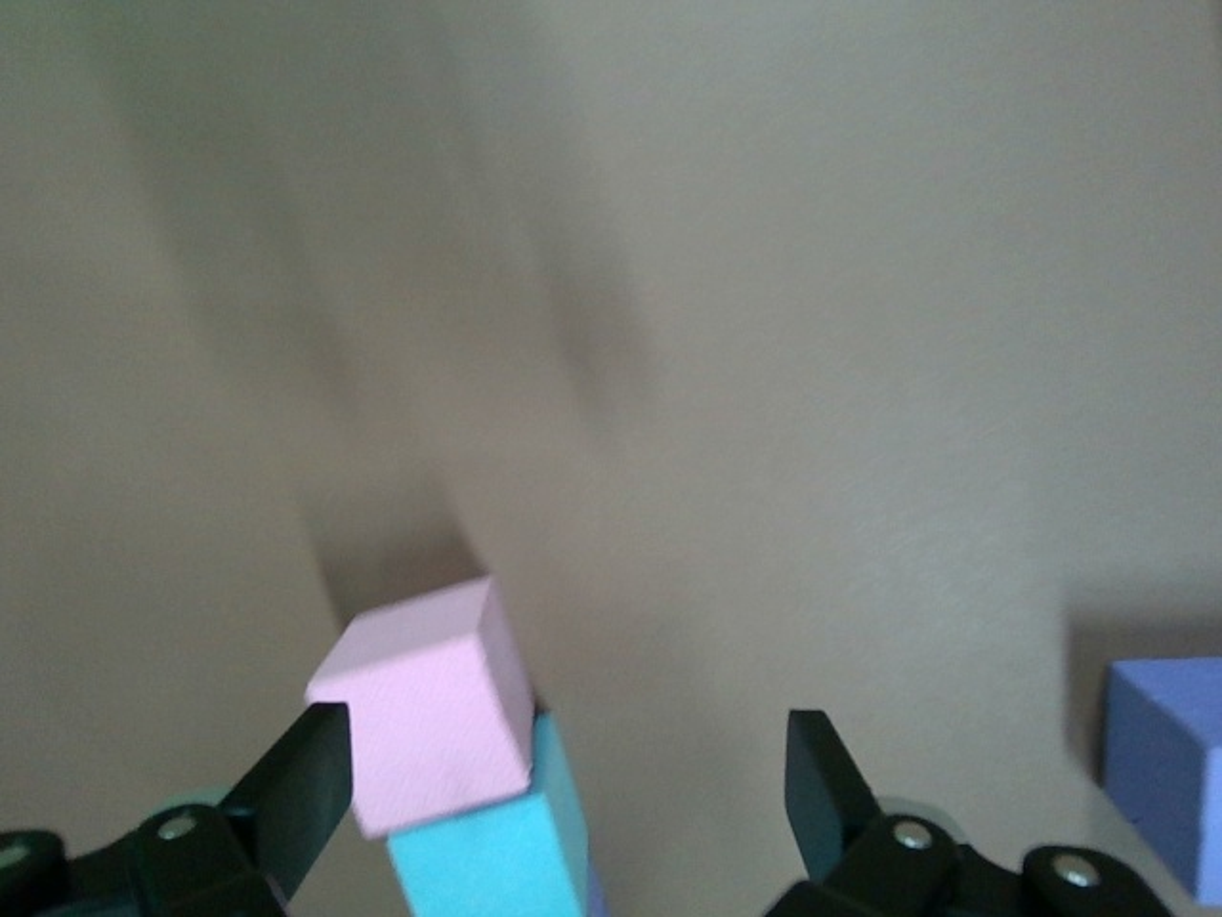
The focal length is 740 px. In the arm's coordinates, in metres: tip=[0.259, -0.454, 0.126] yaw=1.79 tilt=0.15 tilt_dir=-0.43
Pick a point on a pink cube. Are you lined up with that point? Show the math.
Pink cube: at (430, 711)
Spot straight below the gripper: (623, 551)
Offset right in the image ≈ -0.059 m
Offset up in the image ≈ -0.035 m
Image right, in the arm's axes = (cos(yaw), sin(yaw)) = (cos(1.79), sin(1.79)) = (-0.217, 0.976)
Image up, in the arm's axes = (-sin(yaw), cos(yaw)) = (-0.976, -0.217)
Move = offset right * image right + offset up * image up = -0.059 * (-0.217, 0.976) + (-0.035) * (-0.976, -0.217) = (0.047, -0.050) m
Target = tip + move = (0.259, -0.454) + (0.047, -0.050) = (0.306, -0.504) m
Distance to move = sqrt(0.047^2 + (-0.050)^2) = 0.069 m
Lined up (within 0.02 m)? 0.069 >= 0.02, so no
